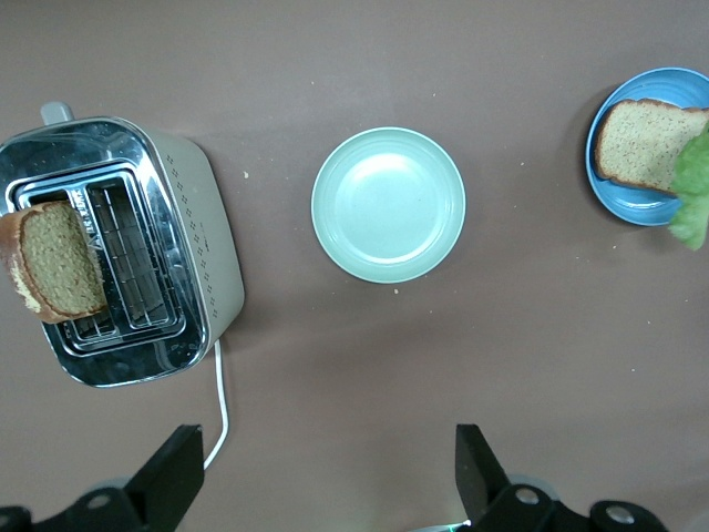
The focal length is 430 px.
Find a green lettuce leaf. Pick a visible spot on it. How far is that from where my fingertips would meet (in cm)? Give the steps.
Where the fingertips would meet: at (331, 432), depth: about 16.4 cm
Green lettuce leaf: at (690, 183), depth: about 50.1 cm
Forward = object depth - fingertip depth = 50.1 - 16.4 = 33.7 cm
Right of the fingertips: about 40.2 cm
Down from the fingertips: about -16.5 cm
Distance = sqrt(forward^2 + right^2 + down^2) = sqrt(33.7^2 + 40.2^2 + (-16.5)^2) = 55.0 cm
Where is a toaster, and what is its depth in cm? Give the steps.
Location: (139, 183)
Edge pixels: (79, 120), (173, 372)
Size in the image = sqrt((173 - 79)^2 + (372 - 120)^2) = 269 px
Real size: about 24.3 cm
Distance = focal length * real size / size in the image = 430 * 24.3 / 269 = 38.8 cm
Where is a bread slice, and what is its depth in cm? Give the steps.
Location: (50, 263)
Edge pixels: (31, 207), (69, 320)
Size in the image = sqrt((69 - 31)^2 + (320 - 207)^2) = 119 px
Real size: about 10.1 cm
Distance = focal length * real size / size in the image = 430 * 10.1 / 119 = 36.5 cm
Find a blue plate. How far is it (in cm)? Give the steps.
Location: (388, 207)
Edge pixels: (388, 128), (388, 282)
Size in the image = 282 - 128 = 154 px
Real size: about 19.8 cm
Distance = focal length * real size / size in the image = 430 * 19.8 / 154 = 55.3 cm
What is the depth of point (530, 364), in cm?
62.7
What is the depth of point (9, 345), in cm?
58.9
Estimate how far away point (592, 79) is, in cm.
55.4
